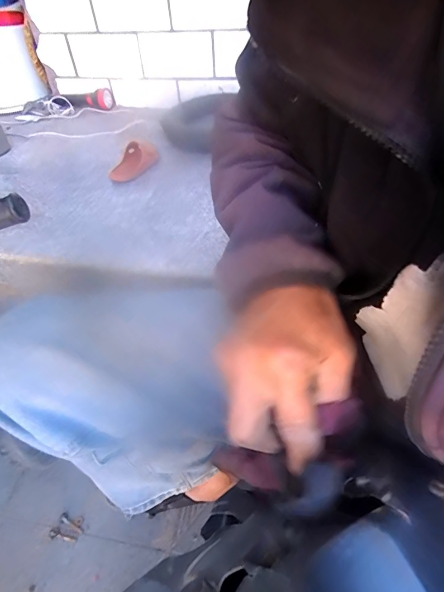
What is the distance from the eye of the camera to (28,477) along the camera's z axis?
623mm

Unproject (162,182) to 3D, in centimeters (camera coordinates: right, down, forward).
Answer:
(-18.7, -35.8, 108.7)

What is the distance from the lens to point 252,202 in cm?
27.6

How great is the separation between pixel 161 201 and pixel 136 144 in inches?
11.87

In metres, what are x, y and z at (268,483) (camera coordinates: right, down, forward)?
(0.030, 0.123, 0.229)

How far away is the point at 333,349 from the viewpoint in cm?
21.3

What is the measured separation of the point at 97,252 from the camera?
0.845 m

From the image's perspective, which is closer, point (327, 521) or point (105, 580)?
point (327, 521)

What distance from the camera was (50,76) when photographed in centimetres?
147.0

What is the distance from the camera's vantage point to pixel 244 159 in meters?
0.310

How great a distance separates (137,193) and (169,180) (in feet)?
0.394

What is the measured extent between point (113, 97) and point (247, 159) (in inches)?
58.09

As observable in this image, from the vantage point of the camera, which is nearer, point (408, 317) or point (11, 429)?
point (408, 317)

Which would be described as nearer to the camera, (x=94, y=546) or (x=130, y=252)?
(x=94, y=546)

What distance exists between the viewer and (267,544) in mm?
202

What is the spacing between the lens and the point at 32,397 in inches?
11.00

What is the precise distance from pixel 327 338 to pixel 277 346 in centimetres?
3.5

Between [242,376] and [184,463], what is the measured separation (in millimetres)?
293

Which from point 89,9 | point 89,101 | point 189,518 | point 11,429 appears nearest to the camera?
point 11,429

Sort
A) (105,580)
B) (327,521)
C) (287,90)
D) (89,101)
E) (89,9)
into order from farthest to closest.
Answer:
(89,101) > (89,9) > (105,580) > (287,90) > (327,521)

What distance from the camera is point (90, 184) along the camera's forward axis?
3.591 feet

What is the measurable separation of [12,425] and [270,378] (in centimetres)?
22.7

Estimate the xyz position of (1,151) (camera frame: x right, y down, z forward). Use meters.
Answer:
(-0.759, -0.498, 1.189)
